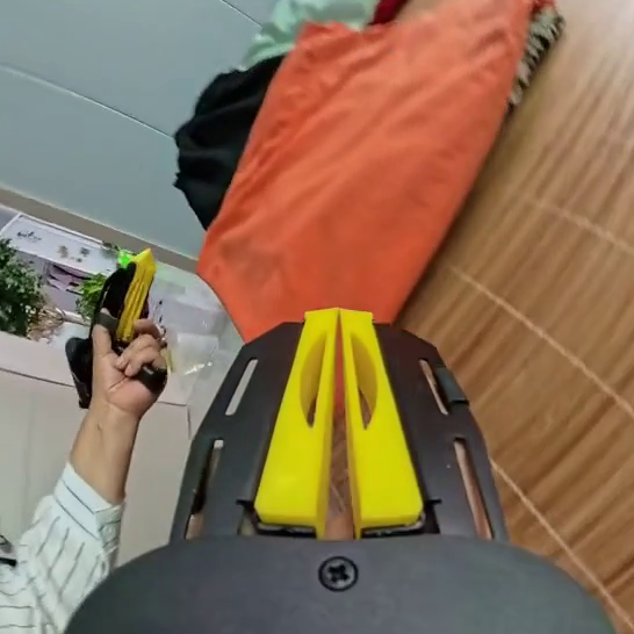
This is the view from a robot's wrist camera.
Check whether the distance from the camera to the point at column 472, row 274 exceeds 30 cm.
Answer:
Nope
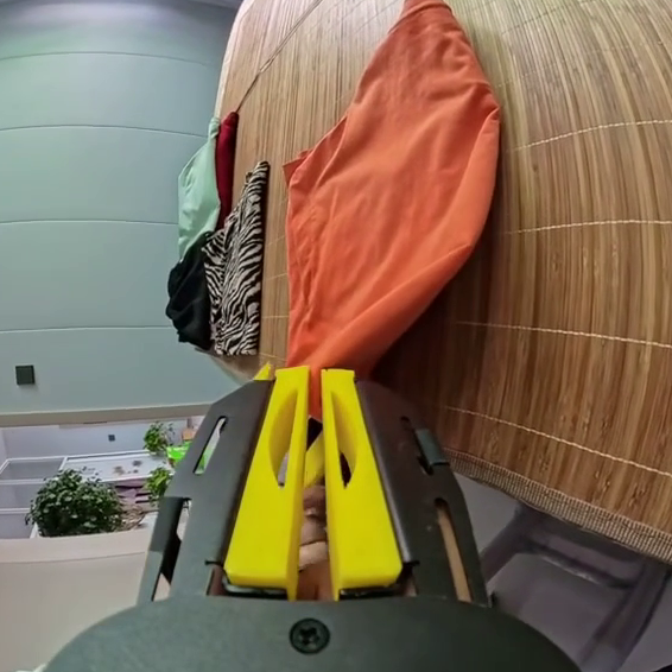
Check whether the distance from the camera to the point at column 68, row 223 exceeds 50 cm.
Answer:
Yep
